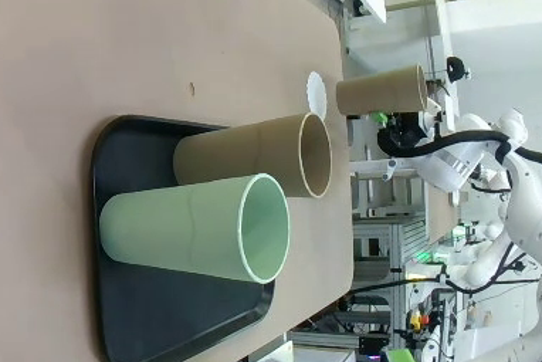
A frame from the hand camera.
Hey, how wide's the green cup? No need to be exact. ~3 inches
Give an estimate of the overall length of the green cup. No need to be exact. ~7 inches
What's the distance to the green cup from the camera position? No need to be exact. ~16 inches
